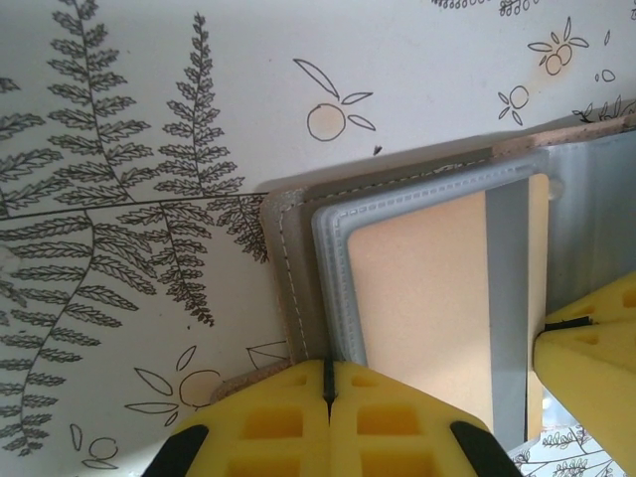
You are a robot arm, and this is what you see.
What is the distance between the camera and point (246, 397) (m)? 0.072
Give me the depth of the tan-orange credit card at pixel (417, 288). (in m) 0.090
Point (492, 21) — depth (m)? 0.089
Point (301, 393): less than 0.04 m from camera? Return a boolean. False
the depth at point (324, 394) (m)? 0.073
Point (397, 373) is how far from the camera (m)? 0.095
distance from point (532, 379) to the tan-orange credit card at pixel (417, 288) (m)? 0.053
What's the camera's distance to point (575, 102) (m)? 0.104
